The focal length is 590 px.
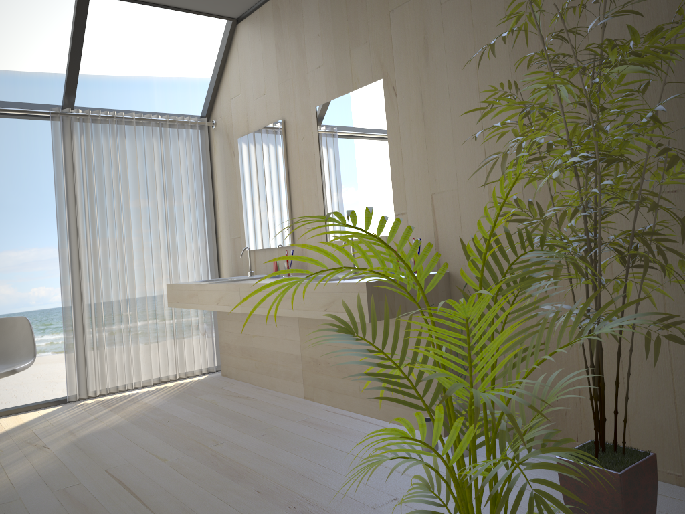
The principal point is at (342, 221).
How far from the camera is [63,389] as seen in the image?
522 inches

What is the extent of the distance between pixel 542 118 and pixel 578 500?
127cm

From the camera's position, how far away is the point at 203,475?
101 inches

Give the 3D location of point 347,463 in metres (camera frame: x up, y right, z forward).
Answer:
(-1.05, 0.02, 2.57)

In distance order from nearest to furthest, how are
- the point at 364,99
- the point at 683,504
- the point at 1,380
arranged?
the point at 683,504 < the point at 364,99 < the point at 1,380

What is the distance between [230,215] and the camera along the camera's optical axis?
4.79 m

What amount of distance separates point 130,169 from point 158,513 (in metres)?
2.91

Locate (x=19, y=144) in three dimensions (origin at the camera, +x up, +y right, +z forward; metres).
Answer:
(1.73, -7.23, 13.26)

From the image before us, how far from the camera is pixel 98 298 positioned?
429 cm

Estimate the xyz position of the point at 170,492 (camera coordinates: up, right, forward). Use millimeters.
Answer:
(-1104, -702, 2414)

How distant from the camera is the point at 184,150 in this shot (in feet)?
15.7

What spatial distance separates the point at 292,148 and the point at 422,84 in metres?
1.26

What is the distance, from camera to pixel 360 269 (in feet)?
4.42

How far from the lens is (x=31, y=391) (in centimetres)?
1297

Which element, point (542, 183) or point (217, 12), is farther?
point (217, 12)

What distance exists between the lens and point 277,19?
4.10 m

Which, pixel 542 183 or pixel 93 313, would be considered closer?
pixel 542 183

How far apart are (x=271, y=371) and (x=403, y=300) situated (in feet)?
5.57

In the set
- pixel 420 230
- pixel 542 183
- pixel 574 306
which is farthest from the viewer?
pixel 420 230

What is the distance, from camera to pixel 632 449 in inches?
68.3

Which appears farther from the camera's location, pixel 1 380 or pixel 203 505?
pixel 1 380

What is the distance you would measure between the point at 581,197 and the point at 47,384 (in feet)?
46.0

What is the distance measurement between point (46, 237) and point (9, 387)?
3311 mm
